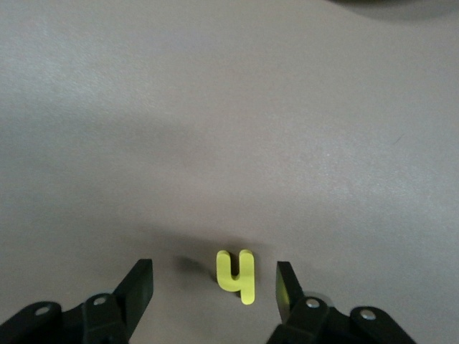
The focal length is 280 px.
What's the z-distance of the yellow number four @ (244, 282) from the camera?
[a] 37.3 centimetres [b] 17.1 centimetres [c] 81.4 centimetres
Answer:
b
